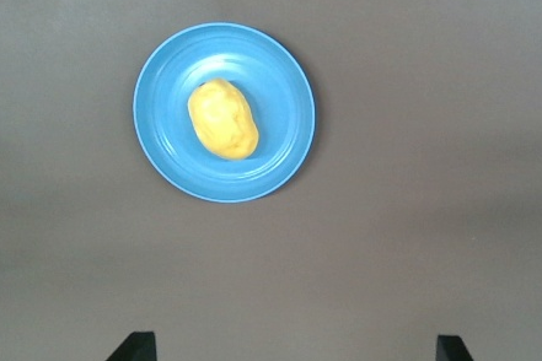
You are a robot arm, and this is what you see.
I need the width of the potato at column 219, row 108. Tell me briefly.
I'd say 6.1 cm.
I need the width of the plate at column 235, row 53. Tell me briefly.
I'd say 20.0 cm.
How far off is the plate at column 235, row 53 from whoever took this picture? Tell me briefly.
Roughly 52.0 cm.
